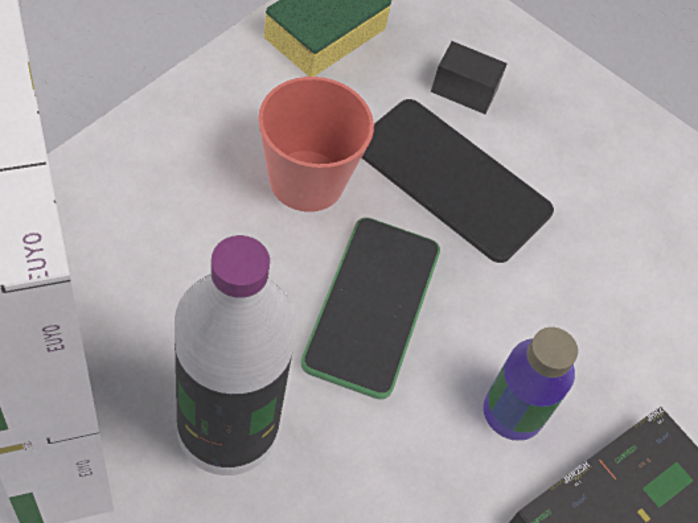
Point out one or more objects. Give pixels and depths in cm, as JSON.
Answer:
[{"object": "box", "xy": [1, 252], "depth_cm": 43.2}, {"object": "block", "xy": [468, 77], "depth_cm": 87.5}, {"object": "phone", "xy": [372, 308], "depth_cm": 77.8}]

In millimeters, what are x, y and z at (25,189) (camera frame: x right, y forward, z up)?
(-138, 449, 31)

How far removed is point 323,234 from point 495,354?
160 millimetres

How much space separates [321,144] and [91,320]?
0.230 meters

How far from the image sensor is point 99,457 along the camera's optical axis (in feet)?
1.973

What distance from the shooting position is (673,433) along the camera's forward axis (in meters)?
0.732

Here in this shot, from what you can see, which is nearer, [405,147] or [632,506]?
[632,506]

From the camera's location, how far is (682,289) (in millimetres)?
833

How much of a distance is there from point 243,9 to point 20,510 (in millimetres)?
1435

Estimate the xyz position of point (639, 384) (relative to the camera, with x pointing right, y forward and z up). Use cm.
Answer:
(21.5, 78.3, -9.1)

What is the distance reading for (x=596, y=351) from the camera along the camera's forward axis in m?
0.793

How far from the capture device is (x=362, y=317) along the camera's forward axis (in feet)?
2.537

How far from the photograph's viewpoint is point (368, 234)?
812 mm

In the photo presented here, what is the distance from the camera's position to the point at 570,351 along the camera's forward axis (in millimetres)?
673

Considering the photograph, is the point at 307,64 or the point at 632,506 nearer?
the point at 632,506

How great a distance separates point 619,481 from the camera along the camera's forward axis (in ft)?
2.323

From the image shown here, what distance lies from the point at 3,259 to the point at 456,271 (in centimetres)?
44.5

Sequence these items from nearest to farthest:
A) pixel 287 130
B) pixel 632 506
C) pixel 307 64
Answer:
1. pixel 632 506
2. pixel 287 130
3. pixel 307 64
